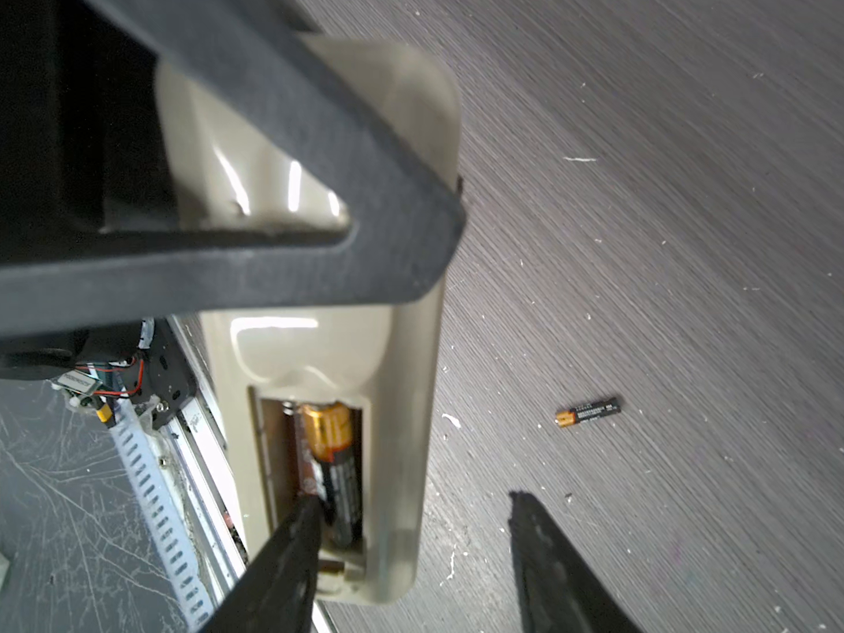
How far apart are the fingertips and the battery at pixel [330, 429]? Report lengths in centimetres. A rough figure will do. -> 3 centimetres
